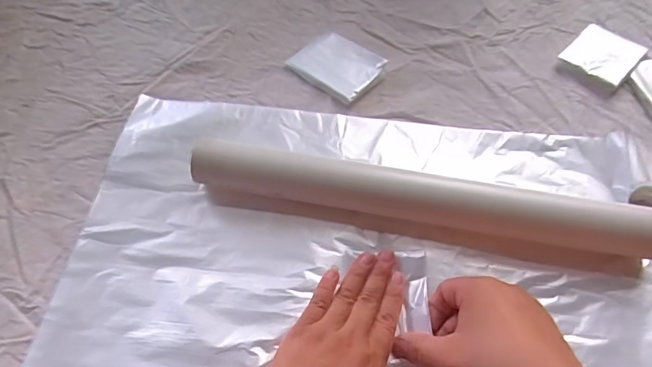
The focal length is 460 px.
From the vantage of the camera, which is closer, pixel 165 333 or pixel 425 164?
pixel 165 333

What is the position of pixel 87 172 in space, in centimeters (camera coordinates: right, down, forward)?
(-21.3, -0.9, 40.8)

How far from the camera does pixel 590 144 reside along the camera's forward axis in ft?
1.31

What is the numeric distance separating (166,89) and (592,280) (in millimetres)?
415

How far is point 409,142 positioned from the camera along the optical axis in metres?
0.41

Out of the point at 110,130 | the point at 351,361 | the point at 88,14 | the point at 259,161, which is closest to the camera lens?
the point at 351,361

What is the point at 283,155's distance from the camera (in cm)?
38.1

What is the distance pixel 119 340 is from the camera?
12.88 inches

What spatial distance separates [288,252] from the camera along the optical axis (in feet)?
1.19

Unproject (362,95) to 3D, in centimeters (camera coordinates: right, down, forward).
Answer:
(3.6, -8.8, 45.7)

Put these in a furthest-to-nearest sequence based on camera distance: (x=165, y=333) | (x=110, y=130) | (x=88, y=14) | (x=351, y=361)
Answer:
(x=88, y=14), (x=110, y=130), (x=165, y=333), (x=351, y=361)

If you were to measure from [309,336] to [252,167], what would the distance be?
0.14 meters

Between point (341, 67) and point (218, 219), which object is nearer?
point (218, 219)

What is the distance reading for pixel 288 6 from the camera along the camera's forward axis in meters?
0.53

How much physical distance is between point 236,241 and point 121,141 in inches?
5.78

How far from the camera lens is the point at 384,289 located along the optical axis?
339mm

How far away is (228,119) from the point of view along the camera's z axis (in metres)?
0.42

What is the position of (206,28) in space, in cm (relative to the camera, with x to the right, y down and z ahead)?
(-13.2, -17.1, 50.7)

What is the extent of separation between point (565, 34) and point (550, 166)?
0.637ft

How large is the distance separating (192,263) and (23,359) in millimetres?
129

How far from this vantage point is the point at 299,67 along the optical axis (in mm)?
471

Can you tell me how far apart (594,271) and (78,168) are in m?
0.44

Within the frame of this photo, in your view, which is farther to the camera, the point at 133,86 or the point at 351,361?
the point at 133,86
